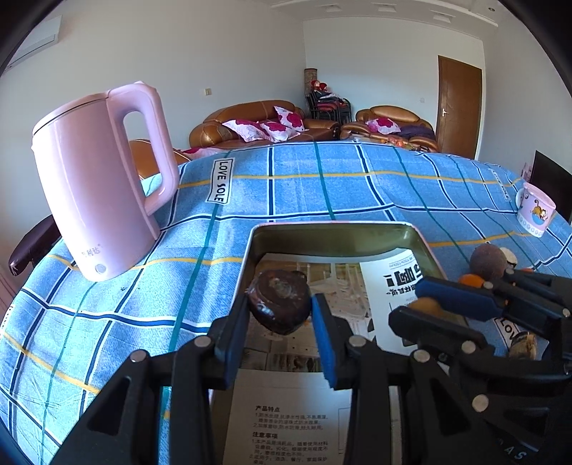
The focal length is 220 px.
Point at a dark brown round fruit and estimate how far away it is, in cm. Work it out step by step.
Pixel: (279, 294)
Opposite edges: (273, 270), (286, 334)
Span in pixels = sqrt((286 - 273)^2 + (334 - 270)^2) = 65 px
Real span ≈ 3.6 cm
Depth = focal length * real span / span in pixels = 220 * 3.6 / 65 = 12.2 cm
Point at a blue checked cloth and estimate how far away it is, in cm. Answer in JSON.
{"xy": [205, 239], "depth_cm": 24.9}
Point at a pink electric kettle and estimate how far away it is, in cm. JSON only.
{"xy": [100, 207], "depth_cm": 18.0}
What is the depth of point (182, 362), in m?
0.063
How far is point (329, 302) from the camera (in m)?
0.174
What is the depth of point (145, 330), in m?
0.152
